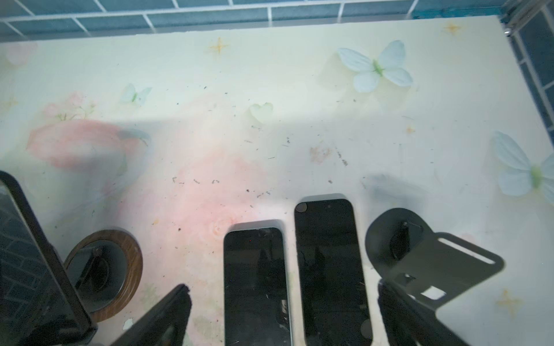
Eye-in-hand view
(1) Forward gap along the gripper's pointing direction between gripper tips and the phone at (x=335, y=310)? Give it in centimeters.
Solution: Around 6.7 cm forward.
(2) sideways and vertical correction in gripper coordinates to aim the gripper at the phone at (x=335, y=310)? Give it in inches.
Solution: The gripper should go 2.3 in to the right and 4.9 in down.
